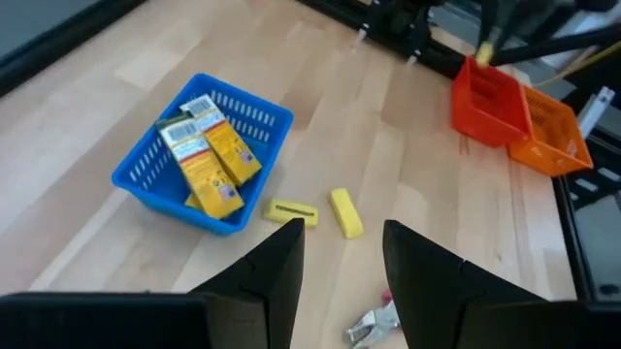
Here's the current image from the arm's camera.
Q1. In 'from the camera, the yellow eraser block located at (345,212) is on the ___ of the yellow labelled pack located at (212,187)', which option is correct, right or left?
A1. right

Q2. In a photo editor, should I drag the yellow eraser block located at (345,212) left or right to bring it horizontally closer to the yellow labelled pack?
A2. left

